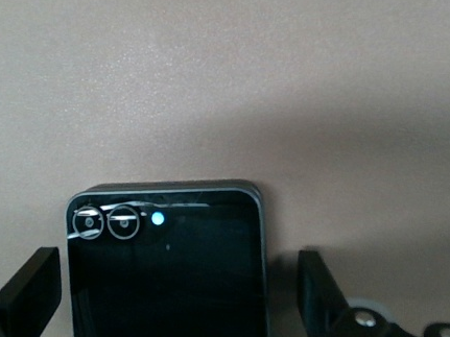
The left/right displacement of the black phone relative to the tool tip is 0.004 metres to the left.
